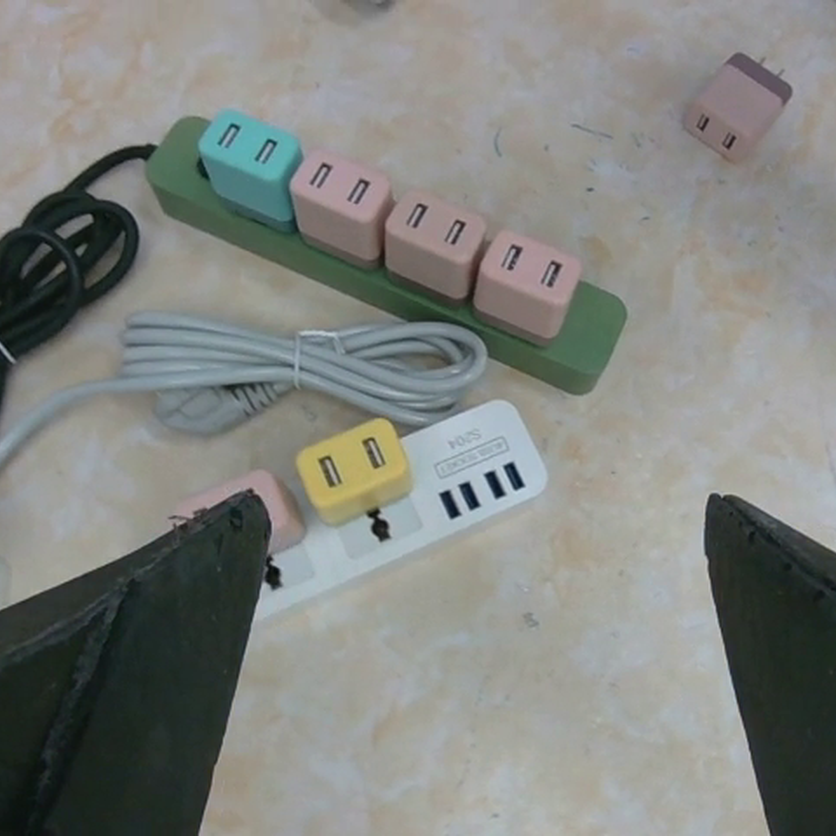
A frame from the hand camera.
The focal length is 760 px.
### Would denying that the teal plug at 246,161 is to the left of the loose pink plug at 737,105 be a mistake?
Yes

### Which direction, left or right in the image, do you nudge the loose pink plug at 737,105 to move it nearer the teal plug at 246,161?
Left

